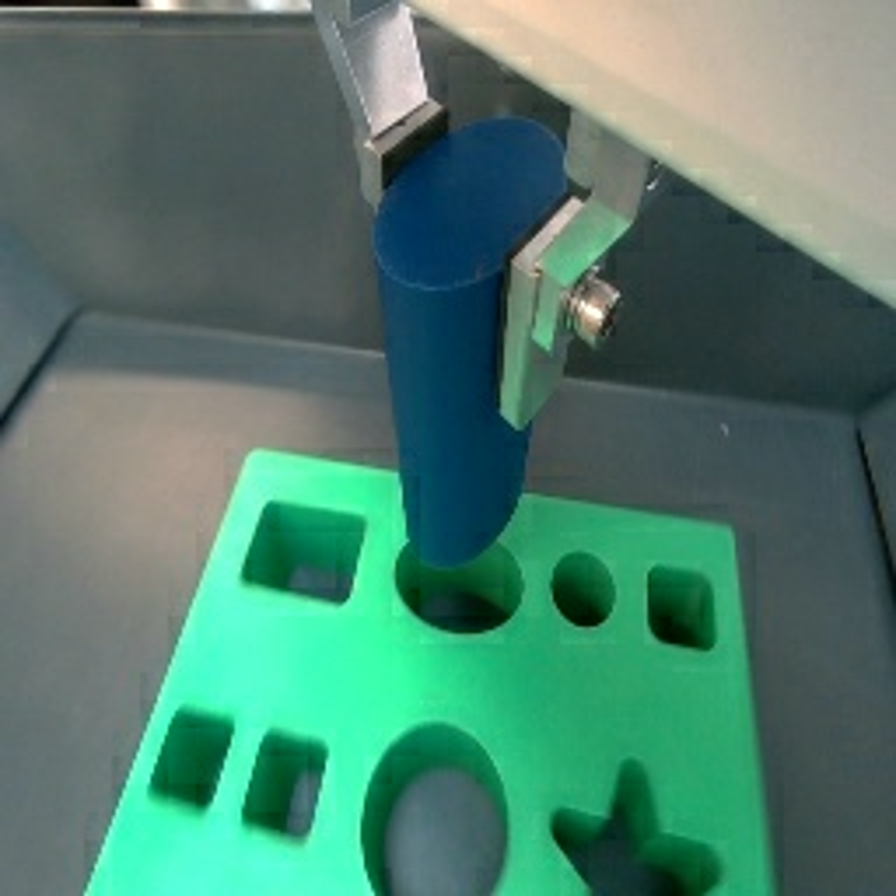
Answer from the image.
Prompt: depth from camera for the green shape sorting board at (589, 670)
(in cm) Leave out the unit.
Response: 21.5

